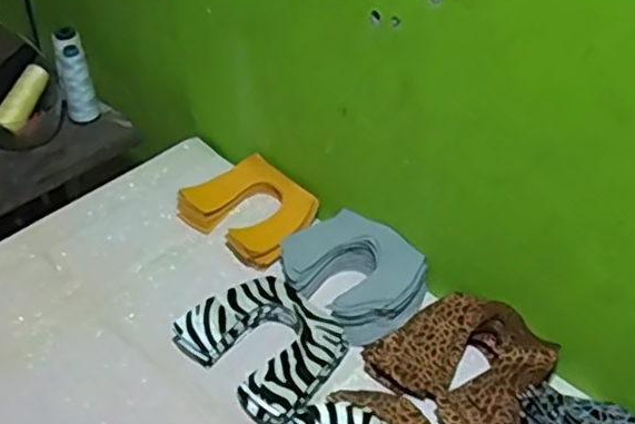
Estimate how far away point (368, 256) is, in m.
0.786
